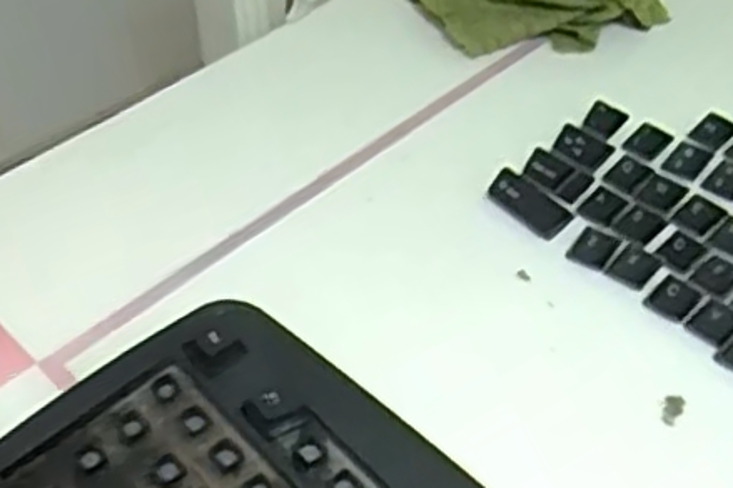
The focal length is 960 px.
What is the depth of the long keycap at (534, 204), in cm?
45.9
